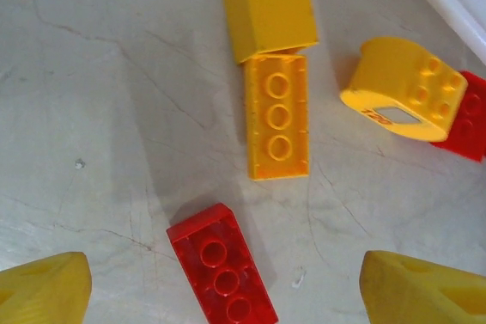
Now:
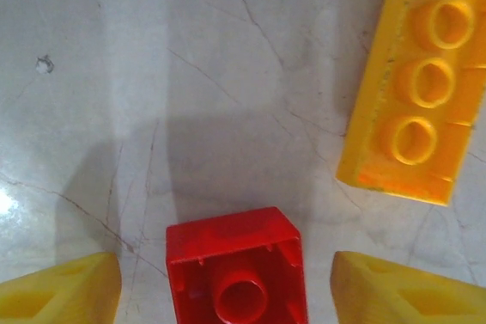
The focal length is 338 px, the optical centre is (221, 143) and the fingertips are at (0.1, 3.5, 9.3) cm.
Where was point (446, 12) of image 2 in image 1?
[276, 79]
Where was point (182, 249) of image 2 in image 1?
[176, 235]
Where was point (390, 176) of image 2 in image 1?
[276, 169]
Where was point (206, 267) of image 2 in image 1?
[191, 242]
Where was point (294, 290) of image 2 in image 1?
[238, 239]
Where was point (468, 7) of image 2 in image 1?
[284, 75]
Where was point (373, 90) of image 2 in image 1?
[251, 129]
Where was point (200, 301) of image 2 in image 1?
[193, 260]
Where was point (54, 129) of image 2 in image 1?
[92, 196]
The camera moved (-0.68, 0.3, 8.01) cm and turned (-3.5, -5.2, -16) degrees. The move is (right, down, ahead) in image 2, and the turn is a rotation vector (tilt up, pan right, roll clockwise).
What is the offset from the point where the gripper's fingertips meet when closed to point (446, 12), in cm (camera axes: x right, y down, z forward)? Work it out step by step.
Same point in image 1: (276, 79)
Lens distortion: small
Corrected for the turn = (276, 79) rotated by (3.5, 5.2, 16) degrees = (328, 79)
Shift in x = 328 - 446 = -118 px
Pixels from centre = 328 - 221 = 107 px
Depth = (focal length * move right - pixels from centre * move ahead) / shift = (338 * (-0.68) - 107 * 8.01) / (-118) = (-229.84 - 857.07) / (-118) = -1086.91 / (-118) = 9.2 cm
Right of the camera = (x - centre x) * depth / focal length = (446 - 221) * 9.2 / 338 = 6.1 cm
Down from the camera = (y - centre y) * depth / focal length = (12 - 143) * 9.2 / 338 = -3.6 cm
From the fingertips = (right, down, depth) - fingertips = (6.1, -3.6, 9.2) - (0.1, 3.5, 9.3) = (6.0, -7.1, -0.1) cm
Between the fingers? no
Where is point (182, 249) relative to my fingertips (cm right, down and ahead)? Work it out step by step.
Same point in image 1: (176, 235)
Lens distortion: small
Corrected for the turn = (176, 235) rotated by (3.5, 5.2, 16) degrees = (187, 201)
Shift in y = 201 - 249 = -48 px
Pixels from centre = 201 - 143 = 58 px
Depth = (focal length * move down - pixels from centre * move ahead) / shift = (338 * 0.3 - 58 * 8.01) / (-48) = (101.4 - 464.58) / (-48) = -363.18 / (-48) = 7.6 cm
Right of the camera = (x - centre x) * depth / focal length = (182 - 221) * 7.6 / 338 = -0.9 cm
Down from the camera = (y - centre y) * depth / focal length = (249 - 143) * 7.6 / 338 = 2.4 cm
From the fingertips = (right, down, depth) - fingertips = (-0.9, 2.4, 7.6) - (0.1, 3.5, 9.3) = (-1.0, -1.1, -1.7) cm
Between the fingers? maybe
